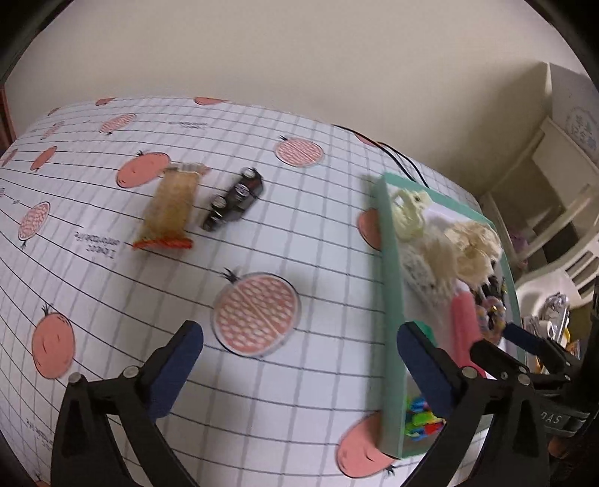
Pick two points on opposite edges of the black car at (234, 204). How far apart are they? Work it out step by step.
True size ~ 2.2 cm
Edges: (224, 194), (243, 213)
Apparent size = sqrt((243 - 224)**2 + (213 - 194)**2) = 27 px
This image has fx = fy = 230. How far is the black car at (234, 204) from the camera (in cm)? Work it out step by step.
Distance = focal length * true size / apparent size = 230 * 2.2 / 27 = 18.7 cm
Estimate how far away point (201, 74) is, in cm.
32.6
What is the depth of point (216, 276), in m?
0.17
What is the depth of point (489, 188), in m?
0.41
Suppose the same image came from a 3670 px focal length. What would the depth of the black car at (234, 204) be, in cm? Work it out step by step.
Distance = focal length * true size / apparent size = 3670 * 2.2 / 27 = 299.0 cm
